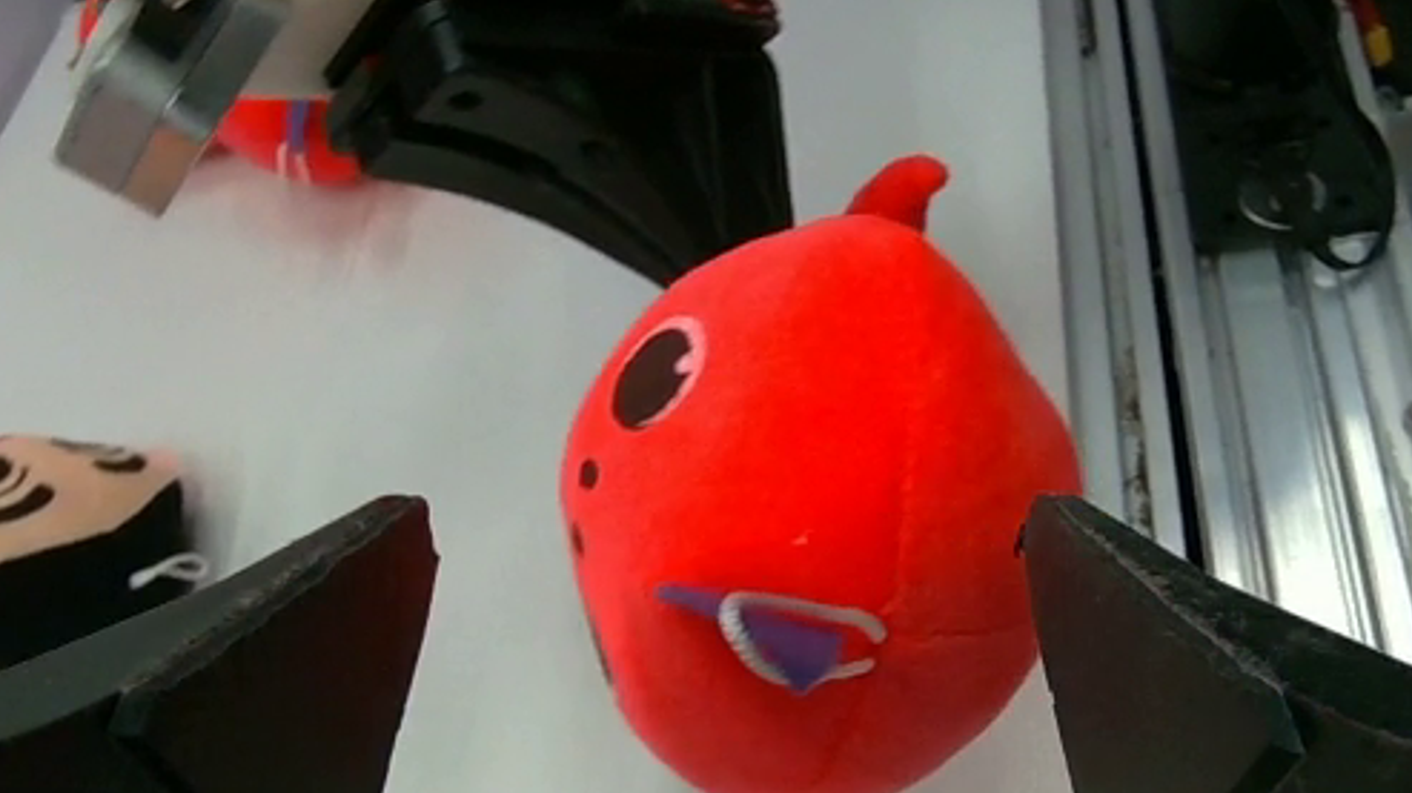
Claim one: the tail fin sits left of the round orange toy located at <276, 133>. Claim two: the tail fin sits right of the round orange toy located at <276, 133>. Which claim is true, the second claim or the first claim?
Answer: the second claim
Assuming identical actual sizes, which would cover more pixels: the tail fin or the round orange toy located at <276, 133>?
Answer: the tail fin
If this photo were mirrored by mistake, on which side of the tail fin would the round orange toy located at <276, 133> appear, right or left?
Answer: right
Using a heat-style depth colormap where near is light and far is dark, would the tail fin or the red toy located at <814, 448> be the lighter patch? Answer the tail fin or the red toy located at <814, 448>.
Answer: the red toy
